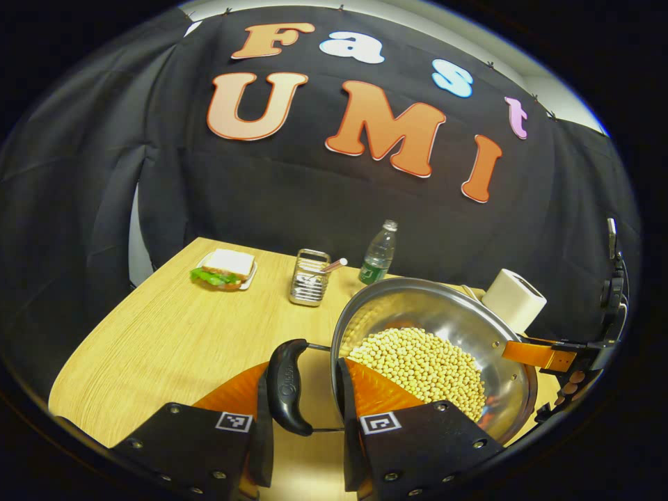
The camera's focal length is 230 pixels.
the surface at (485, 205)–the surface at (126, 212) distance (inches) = 52
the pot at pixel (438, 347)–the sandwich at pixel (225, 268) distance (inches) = 17
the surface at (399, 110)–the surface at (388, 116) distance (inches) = 2
